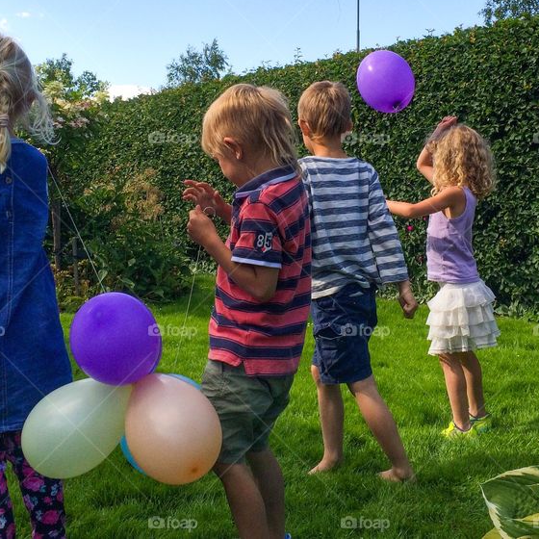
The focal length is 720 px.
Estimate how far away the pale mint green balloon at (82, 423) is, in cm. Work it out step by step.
Edge pixels: (22, 430), (124, 430)
Real size ≈ 28.6 cm
Size in pixels = 124 − 22 = 102 px
Depth = focal length × real size ÷ size in pixels = 720 × 28.6 ÷ 102 = 201.9 cm
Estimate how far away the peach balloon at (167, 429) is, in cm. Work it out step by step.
Edge pixels: (174, 376), (175, 486)
Real size ≈ 30.0 cm
Size in pixels = √((175 − 174)² + (486 − 376)²) = 110 px
Depth = focal length × real size ÷ size in pixels = 720 × 30.0 ÷ 110 = 196.4 cm
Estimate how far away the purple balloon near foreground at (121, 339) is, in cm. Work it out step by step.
Edge pixels: (115, 291), (115, 386)
Real size ≈ 26.2 cm
Size in pixels = 386 − 291 = 95 px
Depth = focal length × real size ÷ size in pixels = 720 × 26.2 ÷ 95 = 198.6 cm
